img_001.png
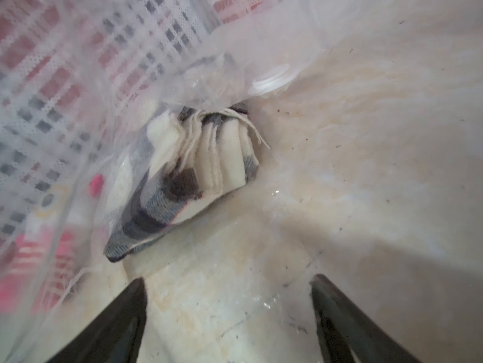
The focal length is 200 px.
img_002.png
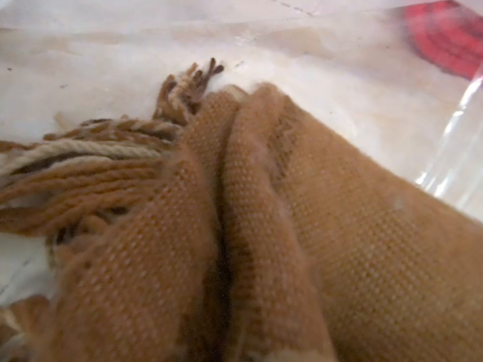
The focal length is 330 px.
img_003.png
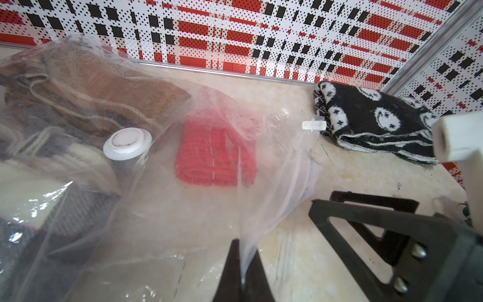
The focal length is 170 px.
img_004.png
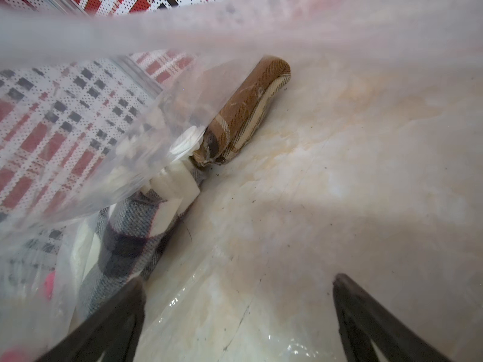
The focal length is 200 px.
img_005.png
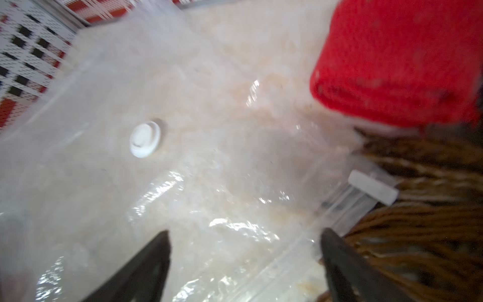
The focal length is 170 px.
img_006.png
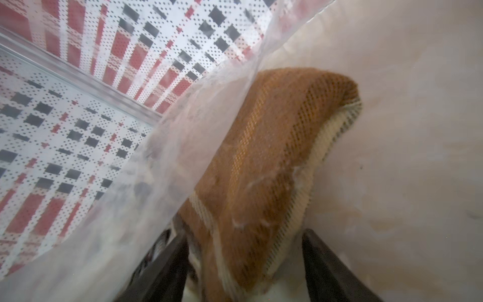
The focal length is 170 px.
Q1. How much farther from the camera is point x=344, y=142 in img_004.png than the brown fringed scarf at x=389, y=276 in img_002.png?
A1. 7.8 cm

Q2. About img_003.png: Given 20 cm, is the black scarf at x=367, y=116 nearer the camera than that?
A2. no

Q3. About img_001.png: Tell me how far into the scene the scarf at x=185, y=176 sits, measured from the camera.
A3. 17.0 cm

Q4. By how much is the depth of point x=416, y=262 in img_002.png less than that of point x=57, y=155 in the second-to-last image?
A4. 22.9 cm

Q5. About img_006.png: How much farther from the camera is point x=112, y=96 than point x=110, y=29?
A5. 14.1 cm

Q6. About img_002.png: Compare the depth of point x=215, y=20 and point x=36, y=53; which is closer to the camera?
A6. point x=36, y=53

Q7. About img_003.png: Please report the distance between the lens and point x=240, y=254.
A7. 8.3 cm

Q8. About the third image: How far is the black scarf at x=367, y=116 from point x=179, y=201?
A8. 42.7 cm

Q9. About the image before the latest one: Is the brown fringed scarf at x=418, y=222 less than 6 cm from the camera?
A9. no

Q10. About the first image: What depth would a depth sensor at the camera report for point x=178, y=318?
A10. 17.7 cm

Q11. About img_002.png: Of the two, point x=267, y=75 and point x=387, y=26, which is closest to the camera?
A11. point x=267, y=75

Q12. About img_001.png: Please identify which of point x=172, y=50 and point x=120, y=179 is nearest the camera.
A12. point x=120, y=179

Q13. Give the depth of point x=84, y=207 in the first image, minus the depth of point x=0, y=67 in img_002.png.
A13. 12.5 cm

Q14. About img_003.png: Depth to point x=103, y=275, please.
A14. 18.2 cm

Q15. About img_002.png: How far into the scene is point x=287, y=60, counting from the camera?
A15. 20.9 cm

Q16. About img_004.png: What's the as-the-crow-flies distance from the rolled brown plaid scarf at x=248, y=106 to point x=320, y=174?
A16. 11.6 cm

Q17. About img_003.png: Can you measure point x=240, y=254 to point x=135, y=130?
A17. 22.6 cm

